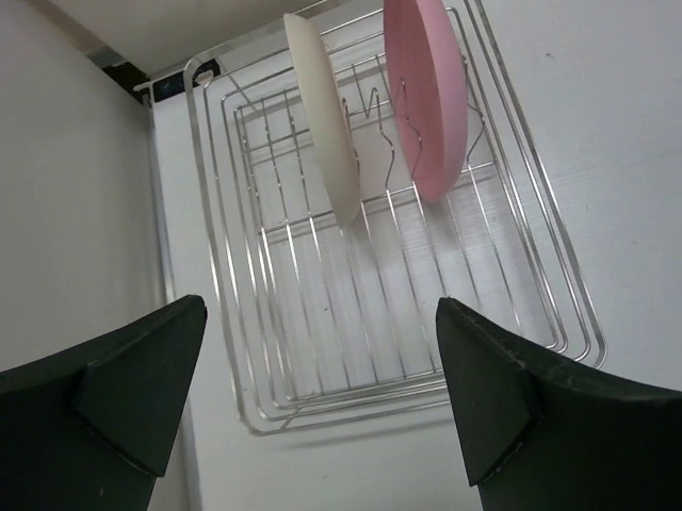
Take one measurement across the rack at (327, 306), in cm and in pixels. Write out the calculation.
True size: about 47.7 cm
Edge pixels: (343, 24), (428, 407)
Size in pixels = sqrt((428 - 343)^2 + (407 - 24)^2) = 392 px
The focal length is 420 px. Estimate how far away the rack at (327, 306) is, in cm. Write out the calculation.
Distance from the camera = focal length * true size / size in pixels = 420 * 47.7 / 392 = 51.1 cm
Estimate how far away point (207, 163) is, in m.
0.56
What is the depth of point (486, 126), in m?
0.47
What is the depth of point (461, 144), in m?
0.32
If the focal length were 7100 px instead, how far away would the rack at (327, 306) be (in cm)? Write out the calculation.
Distance from the camera = focal length * true size / size in pixels = 7100 * 47.7 / 392 = 864.0 cm
